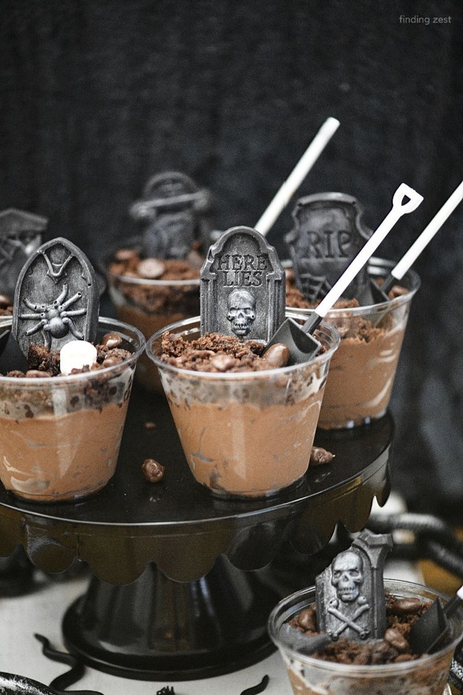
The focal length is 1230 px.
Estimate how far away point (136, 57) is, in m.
0.835
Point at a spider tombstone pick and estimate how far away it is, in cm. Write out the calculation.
Pixel: (56, 298)
Opposite edges: (45, 345), (68, 241)
Apparent span = sqrt((68 - 45)^2 + (345 - 241)^2) = 107 px
Real span ≈ 5.3 cm
Distance = focal length * real span / apparent span = 1230 * 5.3 / 107 = 60.9 cm
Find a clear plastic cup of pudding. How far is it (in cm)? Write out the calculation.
Pixel: (245, 418)
Opposite edges: (165, 391), (313, 439)
Apparent span = sqrt((313 - 165)^2 + (439 - 391)^2) = 156 px
Real span ≈ 7.3 cm
Distance = focal length * real span / apparent span = 1230 * 7.3 / 156 = 57.6 cm
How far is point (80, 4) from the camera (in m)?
0.808
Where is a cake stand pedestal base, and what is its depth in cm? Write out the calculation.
Pixel: (173, 624)
Opposite edges: (65, 632), (267, 618)
Apparent span = sqrt((267 - 65)^2 + (632 - 618)^2) = 202 px
Real span ≈ 11.2 cm
Distance = focal length * real span / apparent span = 1230 * 11.2 / 202 = 68.2 cm
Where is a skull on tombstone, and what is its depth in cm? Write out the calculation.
Pixel: (347, 575)
Opposite edges: (347, 602), (348, 550)
Apparent span = sqrt((348 - 347)^2 + (602 - 550)^2) = 52 px
Real span ≈ 2.3 cm
Distance = focal length * real span / apparent span = 1230 * 2.3 / 52 = 54.4 cm
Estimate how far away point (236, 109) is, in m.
0.855
